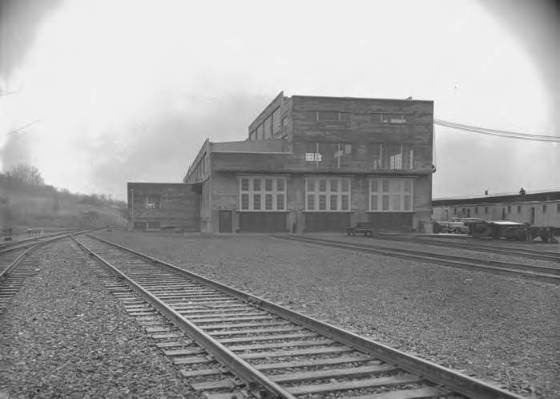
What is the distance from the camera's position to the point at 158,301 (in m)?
8.05

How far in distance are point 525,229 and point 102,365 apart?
29.4m

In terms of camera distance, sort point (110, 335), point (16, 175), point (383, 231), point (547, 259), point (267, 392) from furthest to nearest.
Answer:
1. point (383, 231)
2. point (547, 259)
3. point (16, 175)
4. point (110, 335)
5. point (267, 392)

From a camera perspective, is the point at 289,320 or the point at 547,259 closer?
the point at 289,320

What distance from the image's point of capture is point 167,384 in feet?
14.4

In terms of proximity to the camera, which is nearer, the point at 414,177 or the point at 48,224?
the point at 48,224

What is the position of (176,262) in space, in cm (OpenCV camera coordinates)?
(-356, 217, 1661)

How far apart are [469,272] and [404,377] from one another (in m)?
9.60

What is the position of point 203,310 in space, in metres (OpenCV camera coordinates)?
(-1.25, 1.80, 7.84)

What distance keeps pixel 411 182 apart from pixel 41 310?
3866 centimetres

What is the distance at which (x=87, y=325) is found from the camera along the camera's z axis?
22.2 feet

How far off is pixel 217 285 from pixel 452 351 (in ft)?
18.7

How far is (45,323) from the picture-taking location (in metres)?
6.92

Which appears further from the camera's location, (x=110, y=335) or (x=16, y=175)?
(x=16, y=175)

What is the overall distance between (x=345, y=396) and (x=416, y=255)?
14720mm

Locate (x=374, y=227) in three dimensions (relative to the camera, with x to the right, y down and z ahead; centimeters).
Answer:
(827, 242, 4216)

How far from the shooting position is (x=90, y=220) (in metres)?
43.8

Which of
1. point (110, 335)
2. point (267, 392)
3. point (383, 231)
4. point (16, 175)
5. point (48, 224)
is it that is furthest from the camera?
point (383, 231)

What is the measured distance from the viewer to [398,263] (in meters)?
15.7

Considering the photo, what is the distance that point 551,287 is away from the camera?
10.6 metres

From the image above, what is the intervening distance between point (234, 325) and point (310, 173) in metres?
35.0

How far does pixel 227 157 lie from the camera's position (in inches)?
1581

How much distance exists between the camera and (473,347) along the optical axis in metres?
5.69
